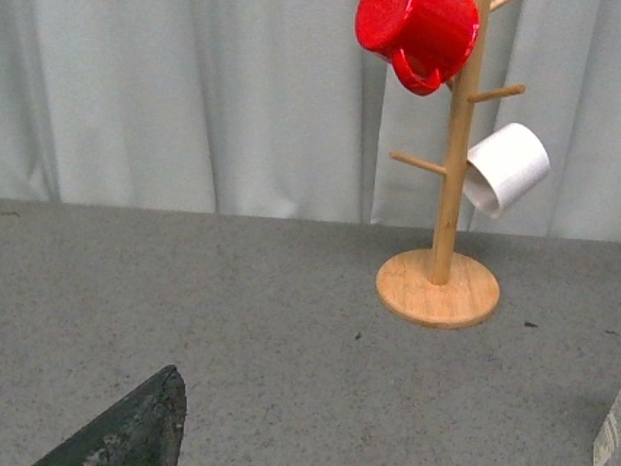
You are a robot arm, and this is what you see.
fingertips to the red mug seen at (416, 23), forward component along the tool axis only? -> 0.368 m.
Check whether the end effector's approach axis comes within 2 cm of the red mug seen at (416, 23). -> Nope.
